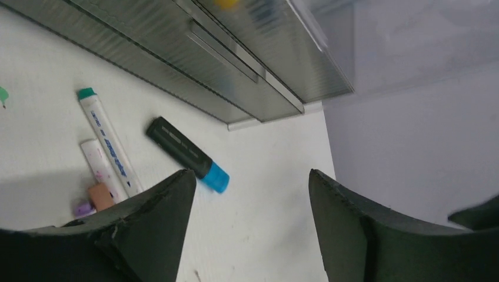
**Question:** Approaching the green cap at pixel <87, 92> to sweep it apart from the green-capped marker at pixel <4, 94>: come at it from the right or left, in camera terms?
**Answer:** left

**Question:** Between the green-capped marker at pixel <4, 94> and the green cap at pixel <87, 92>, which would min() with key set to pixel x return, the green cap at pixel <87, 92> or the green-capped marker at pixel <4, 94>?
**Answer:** the green-capped marker

